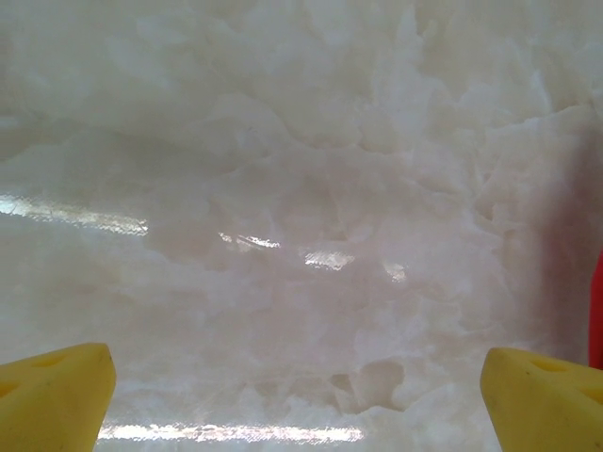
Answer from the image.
gripper has to go right for the paper at pixel (595, 315)?
Yes
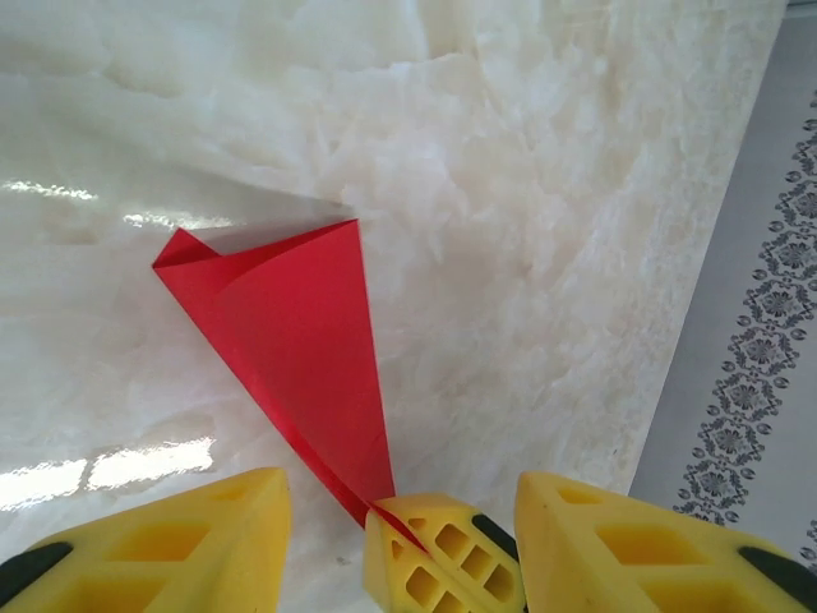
gripper has to go right for the red paper at pixel (294, 332)?
No
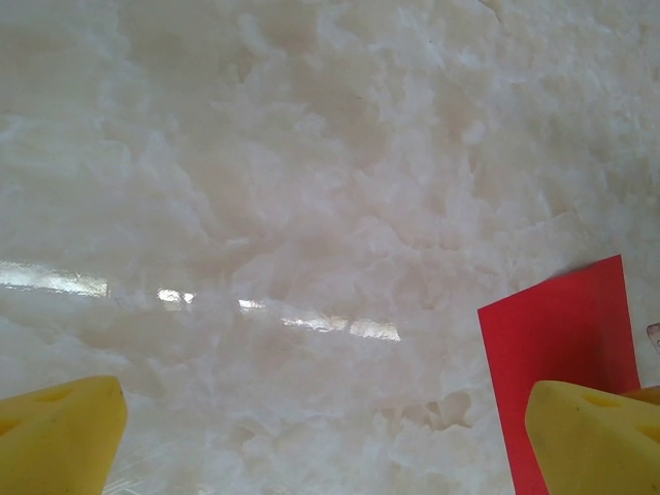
gripper has to go right for the sheet at pixel (557, 330)?
Yes
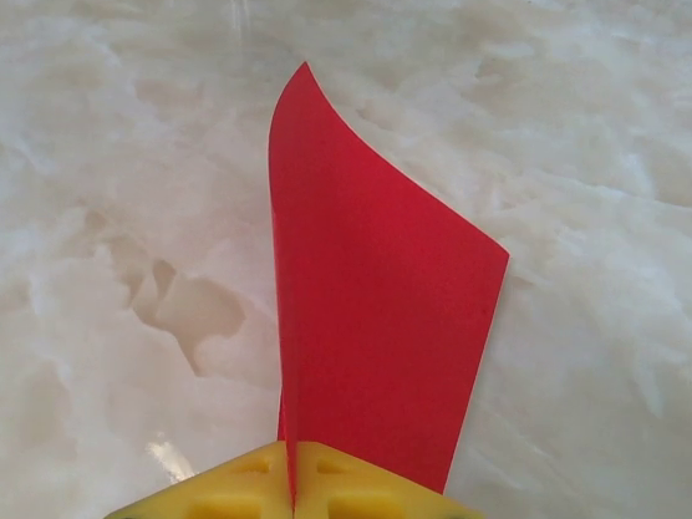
gripper has to go right for the red paper at pixel (382, 303)?
Yes
